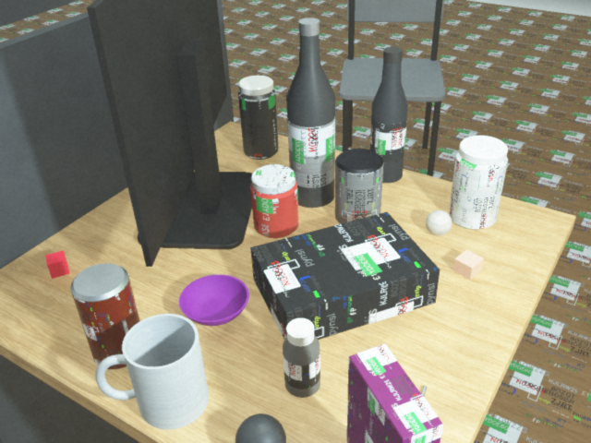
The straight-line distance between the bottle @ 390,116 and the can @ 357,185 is one hundred fifty-eight millimetres.
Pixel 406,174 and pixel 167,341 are five hundred seventy-one millimetres apart.
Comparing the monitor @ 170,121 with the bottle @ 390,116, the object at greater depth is the bottle.
